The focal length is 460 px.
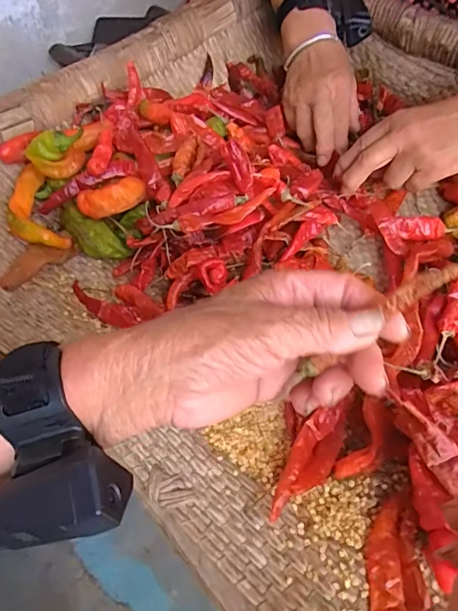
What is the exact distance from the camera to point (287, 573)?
278 mm

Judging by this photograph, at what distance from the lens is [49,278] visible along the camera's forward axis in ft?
1.353

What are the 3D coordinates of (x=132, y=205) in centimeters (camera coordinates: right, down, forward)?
(-8.5, -8.8, 40.8)

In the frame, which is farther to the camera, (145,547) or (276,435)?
(145,547)

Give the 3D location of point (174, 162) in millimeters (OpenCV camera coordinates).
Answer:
(-50, -131, 424)

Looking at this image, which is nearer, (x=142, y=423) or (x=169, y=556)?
(x=142, y=423)

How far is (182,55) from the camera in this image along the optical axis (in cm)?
52.2

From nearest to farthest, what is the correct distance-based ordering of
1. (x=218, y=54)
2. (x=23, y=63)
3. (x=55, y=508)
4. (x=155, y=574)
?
(x=55, y=508) → (x=218, y=54) → (x=155, y=574) → (x=23, y=63)

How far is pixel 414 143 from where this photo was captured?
39.7 cm

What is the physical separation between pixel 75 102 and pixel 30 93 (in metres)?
0.042

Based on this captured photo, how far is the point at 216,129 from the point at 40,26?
0.508 m

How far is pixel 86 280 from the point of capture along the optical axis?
16.64 inches

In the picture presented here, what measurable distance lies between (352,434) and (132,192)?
0.271m

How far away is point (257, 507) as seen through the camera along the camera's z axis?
0.987 ft

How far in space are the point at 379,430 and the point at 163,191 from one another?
0.260 m

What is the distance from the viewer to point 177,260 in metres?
0.385

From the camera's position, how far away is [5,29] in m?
0.753

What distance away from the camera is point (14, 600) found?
602 millimetres

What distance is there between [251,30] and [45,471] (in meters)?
0.555

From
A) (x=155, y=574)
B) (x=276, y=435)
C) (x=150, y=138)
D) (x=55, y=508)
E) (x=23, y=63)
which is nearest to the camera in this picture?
(x=55, y=508)

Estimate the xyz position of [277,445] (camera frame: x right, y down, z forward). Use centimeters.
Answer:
(3.5, 10.1, 33.5)

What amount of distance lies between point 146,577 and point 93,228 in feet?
1.591

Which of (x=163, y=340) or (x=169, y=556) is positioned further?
(x=169, y=556)
